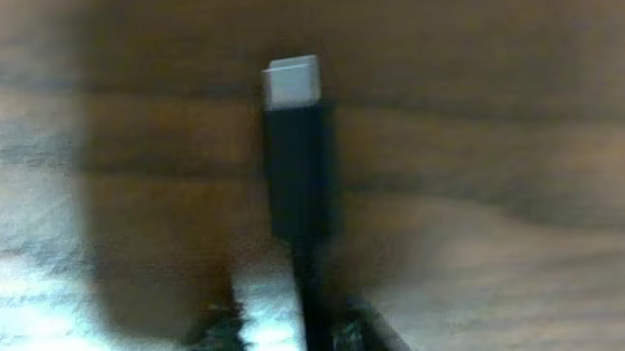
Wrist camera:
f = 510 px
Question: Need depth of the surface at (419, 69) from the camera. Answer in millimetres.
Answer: 85 millimetres or so.

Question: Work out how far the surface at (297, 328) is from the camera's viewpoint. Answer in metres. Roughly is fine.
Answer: Estimated at 0.10 metres.

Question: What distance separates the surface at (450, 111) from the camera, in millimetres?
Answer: Its depth is about 88 millimetres.

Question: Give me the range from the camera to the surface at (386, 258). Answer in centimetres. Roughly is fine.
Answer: Depth: 9 centimetres.

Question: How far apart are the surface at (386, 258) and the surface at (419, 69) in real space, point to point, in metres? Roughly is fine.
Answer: Close to 0.03 metres.

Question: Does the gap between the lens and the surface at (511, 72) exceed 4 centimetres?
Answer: yes

